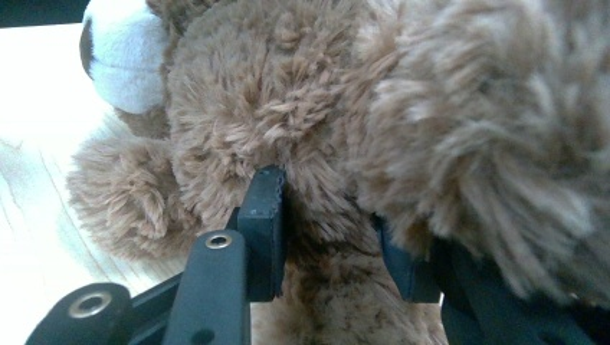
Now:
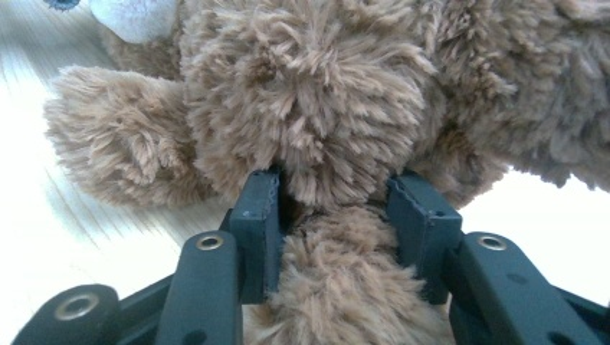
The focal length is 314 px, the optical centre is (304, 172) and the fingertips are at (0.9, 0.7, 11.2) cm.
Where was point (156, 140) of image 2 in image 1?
[165, 196]
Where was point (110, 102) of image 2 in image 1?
[122, 168]
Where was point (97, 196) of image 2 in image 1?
[116, 253]
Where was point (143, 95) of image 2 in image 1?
[151, 158]
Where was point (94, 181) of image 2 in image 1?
[112, 240]
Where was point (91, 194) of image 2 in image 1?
[111, 252]
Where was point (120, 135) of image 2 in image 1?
[133, 196]
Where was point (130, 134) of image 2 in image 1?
[142, 194]
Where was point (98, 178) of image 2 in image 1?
[116, 237]
